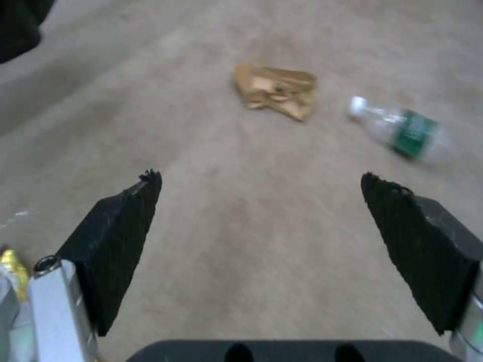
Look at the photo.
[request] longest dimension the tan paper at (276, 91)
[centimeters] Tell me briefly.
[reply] Measured along its longest side, the tan paper at (276, 91) is about 16.6 cm.
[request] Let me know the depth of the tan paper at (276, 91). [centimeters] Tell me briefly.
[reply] The depth of the tan paper at (276, 91) is 50.8 cm.
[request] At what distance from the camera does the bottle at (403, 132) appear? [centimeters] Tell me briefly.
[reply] The bottle at (403, 132) appears at a camera distance of 46.7 cm.
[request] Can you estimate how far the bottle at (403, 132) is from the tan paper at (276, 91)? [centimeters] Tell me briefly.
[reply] distance from the tan paper at (276, 91) to the bottle at (403, 132) is roughly 24.9 cm
